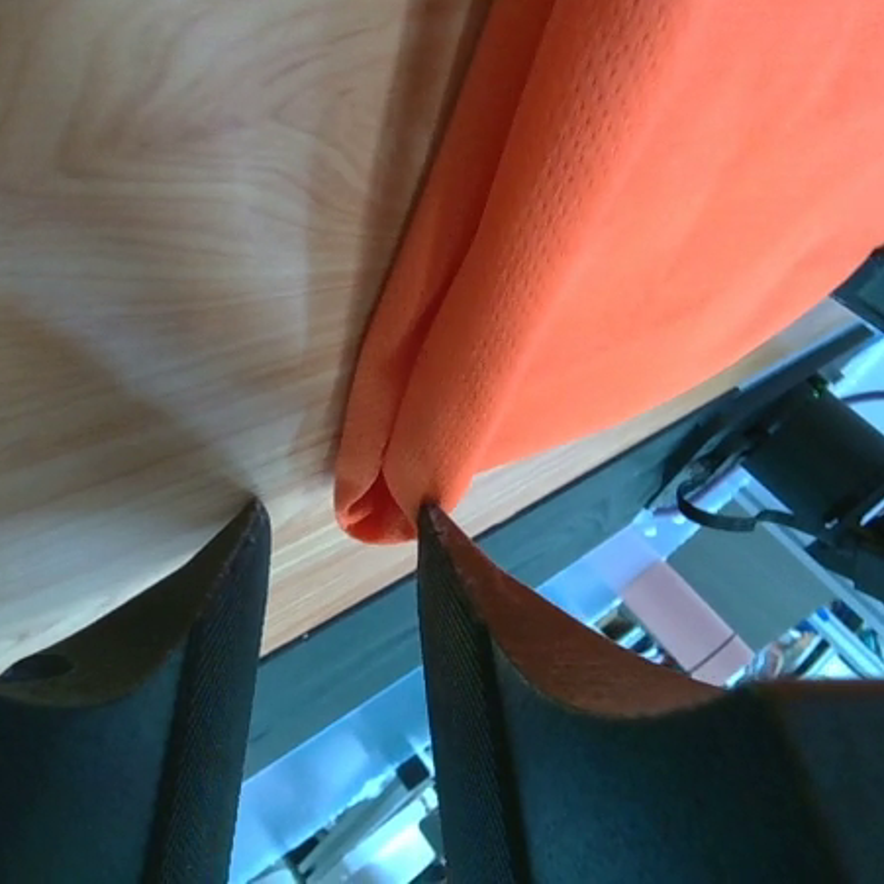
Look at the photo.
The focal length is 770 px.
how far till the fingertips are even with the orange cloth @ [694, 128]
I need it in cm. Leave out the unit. 4.0
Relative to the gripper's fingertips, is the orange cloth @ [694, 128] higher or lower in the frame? higher
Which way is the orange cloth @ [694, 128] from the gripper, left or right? right
